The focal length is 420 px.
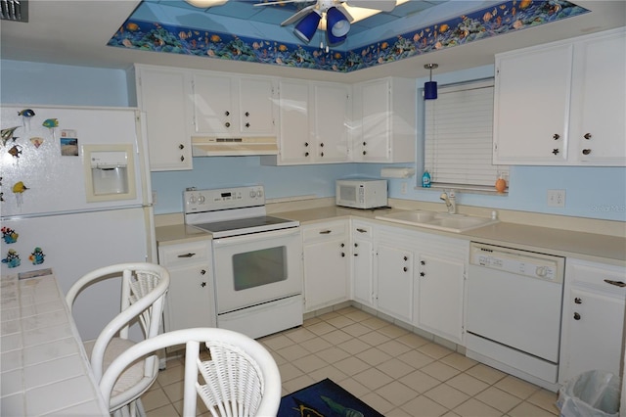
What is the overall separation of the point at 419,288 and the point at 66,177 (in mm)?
2625

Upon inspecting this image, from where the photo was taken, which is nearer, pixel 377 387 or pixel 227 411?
pixel 227 411

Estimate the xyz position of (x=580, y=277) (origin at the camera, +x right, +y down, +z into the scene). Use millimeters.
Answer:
(1530, 394, 2426)

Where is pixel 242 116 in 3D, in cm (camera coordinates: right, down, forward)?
(-60, -78, 360)

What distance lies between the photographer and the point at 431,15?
10.3ft

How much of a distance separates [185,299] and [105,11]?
1953 millimetres

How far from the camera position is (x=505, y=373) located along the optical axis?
2.89 meters

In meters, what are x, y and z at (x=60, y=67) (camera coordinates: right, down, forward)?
(-1.86, -1.04, 3.13)

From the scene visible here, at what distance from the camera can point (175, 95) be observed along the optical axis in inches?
129

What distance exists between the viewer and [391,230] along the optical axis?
3564 millimetres

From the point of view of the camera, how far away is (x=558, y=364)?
2574 millimetres

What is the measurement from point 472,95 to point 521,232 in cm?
130

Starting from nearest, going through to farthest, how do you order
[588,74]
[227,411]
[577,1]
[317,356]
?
[227,411], [577,1], [588,74], [317,356]

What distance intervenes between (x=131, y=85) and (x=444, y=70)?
8.43 ft

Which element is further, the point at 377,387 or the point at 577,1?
the point at 377,387

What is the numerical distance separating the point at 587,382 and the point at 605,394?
0.09 m

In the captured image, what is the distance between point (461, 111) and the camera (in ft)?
12.2

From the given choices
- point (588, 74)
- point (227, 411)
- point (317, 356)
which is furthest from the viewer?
point (317, 356)

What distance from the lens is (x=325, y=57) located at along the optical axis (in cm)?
371

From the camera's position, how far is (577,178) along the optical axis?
9.73 feet

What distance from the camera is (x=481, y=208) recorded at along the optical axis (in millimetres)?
3543

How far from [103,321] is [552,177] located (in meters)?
3.30
